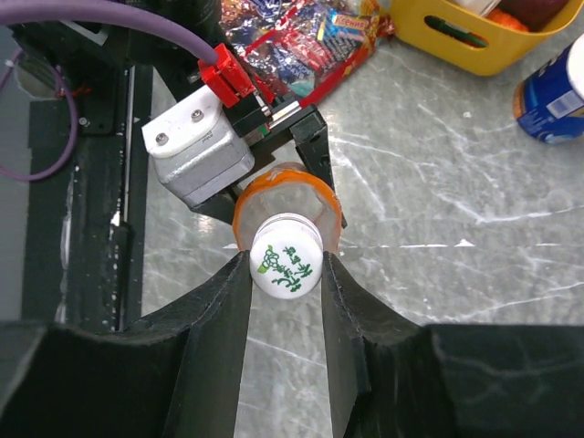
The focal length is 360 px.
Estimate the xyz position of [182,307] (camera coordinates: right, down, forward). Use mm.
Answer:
(-29, 22, 89)

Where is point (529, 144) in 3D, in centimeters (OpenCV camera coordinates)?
(31.6, -9.9, 48.6)

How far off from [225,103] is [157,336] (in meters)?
0.118

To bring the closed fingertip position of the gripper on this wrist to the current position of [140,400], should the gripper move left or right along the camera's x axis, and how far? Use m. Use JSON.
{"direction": "left", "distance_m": 0.017}

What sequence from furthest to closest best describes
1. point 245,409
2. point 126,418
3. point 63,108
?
point 63,108 > point 245,409 > point 126,418

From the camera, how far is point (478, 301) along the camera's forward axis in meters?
0.459

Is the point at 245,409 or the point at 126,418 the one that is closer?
the point at 126,418

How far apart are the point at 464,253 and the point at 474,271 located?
0.085ft

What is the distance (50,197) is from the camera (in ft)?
1.521

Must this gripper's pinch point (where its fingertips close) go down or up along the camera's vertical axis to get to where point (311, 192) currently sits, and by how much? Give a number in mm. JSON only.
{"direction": "up", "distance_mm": 31}

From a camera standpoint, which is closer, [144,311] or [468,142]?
[144,311]

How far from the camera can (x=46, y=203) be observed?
1.518 ft

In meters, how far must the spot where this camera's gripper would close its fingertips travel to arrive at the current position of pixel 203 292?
0.054

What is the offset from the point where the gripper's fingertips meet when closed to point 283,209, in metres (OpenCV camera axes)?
(-0.002, -0.022, 0.026)

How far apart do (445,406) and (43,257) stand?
544 mm

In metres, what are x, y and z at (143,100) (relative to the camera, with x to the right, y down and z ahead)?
(-0.211, -0.158, 0.486)

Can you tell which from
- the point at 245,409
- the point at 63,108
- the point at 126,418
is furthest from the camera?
the point at 63,108

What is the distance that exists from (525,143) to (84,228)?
59.9 centimetres

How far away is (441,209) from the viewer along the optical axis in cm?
47.3

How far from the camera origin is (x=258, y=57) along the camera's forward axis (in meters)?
0.441

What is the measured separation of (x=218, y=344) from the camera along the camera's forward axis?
0.270ft

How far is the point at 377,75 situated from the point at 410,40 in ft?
0.200

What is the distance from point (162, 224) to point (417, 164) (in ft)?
1.134

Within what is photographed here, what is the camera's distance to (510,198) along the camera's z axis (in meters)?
0.476

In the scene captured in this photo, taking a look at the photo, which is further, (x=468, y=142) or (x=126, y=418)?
(x=468, y=142)

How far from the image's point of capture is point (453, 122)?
1.602 ft

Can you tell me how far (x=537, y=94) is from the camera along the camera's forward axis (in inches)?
17.46
